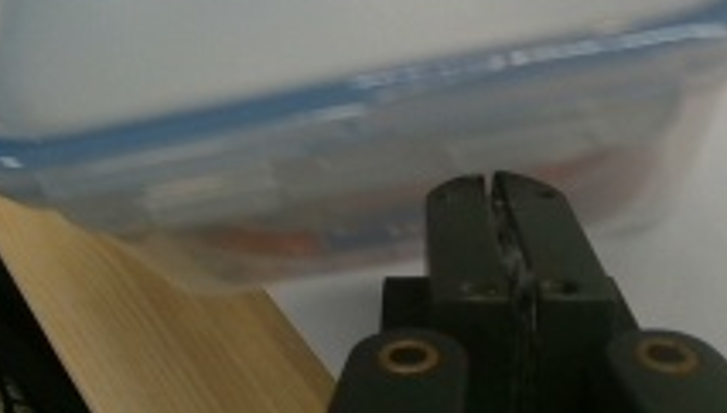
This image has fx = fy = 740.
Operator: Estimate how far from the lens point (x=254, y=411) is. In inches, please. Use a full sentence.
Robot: The distance from the camera to point (x=254, y=411) is 6.5 in.
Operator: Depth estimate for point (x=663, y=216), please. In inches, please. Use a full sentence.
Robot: Looking through the camera, point (x=663, y=216) is about 5.8 in away.
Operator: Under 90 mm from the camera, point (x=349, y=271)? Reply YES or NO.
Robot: NO
